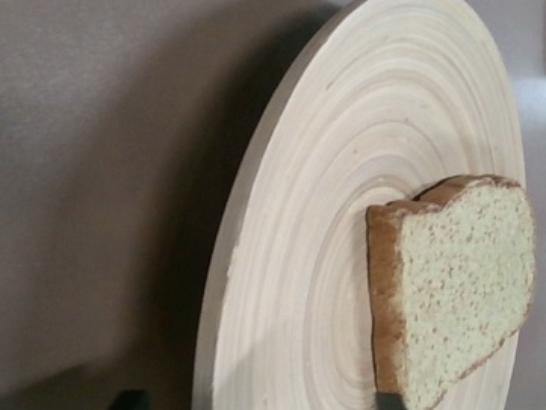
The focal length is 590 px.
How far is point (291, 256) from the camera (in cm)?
21.9
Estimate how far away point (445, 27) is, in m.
0.28
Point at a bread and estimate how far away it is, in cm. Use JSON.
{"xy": [451, 251], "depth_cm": 31.6}
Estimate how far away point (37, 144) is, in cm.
15.7
